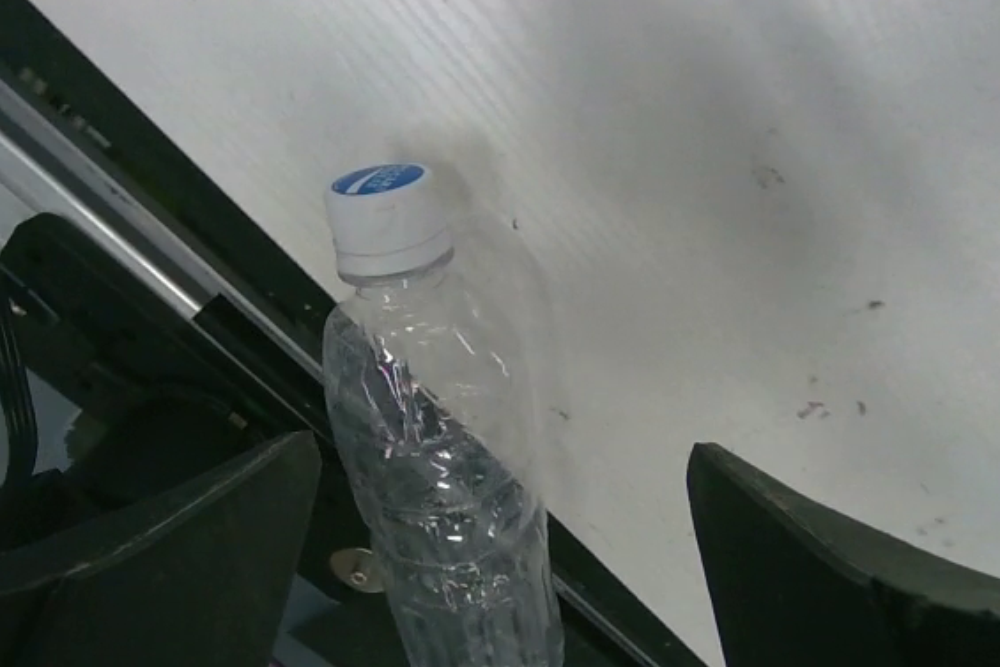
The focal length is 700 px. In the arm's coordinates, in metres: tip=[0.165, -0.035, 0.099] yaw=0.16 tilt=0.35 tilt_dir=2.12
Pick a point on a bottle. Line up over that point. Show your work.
Bottle: at (439, 501)
Spot straight below the gripper: (545, 277)
Gap right in the image ≈ -0.025 m
Gap up in the image ≈ -0.055 m
Image right, in the arm's axes = (cos(yaw), sin(yaw)) = (cos(0.16), sin(0.16)) = (0.987, 0.159)
Image up, in the arm's axes = (-sin(yaw), cos(yaw)) = (-0.159, 0.987)
Move = gap right × image right + gap up × image up = -0.025 × (0.987, 0.159) + (-0.055) × (-0.159, 0.987) = (-0.016, -0.058) m
Goal = tip + move = (0.165, -0.035) + (-0.016, -0.058) = (0.149, -0.093) m
Distance to move = √((-0.016)² + (-0.058)²) = 0.060 m
Lined up before the move (within 0.02 m)? 0.060 ≥ 0.02, so no
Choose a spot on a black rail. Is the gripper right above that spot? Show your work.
Black rail: at (149, 168)
Spot straight below the gripper: (545, 277)
Gap right in the image ≈ -0.134 m
Gap up in the image ≈ 0.027 m
Image right, in the arm's axes = (cos(yaw), sin(yaw)) = (cos(0.16), sin(0.16)) = (0.987, 0.159)
Image up, in the arm's axes = (-sin(yaw), cos(yaw)) = (-0.159, 0.987)
Move = gap right × image right + gap up × image up = -0.134 × (0.987, 0.159) + 0.027 × (-0.159, 0.987) = (-0.137, 0.005) m
Goal = tip + move = (0.165, -0.035) + (-0.137, 0.005) = (0.028, -0.030) m
Distance to move = √((-0.137)² + 0.005²) = 0.137 m
Lined up (within 0.02 m)? 0.137 ≥ 0.02, so no
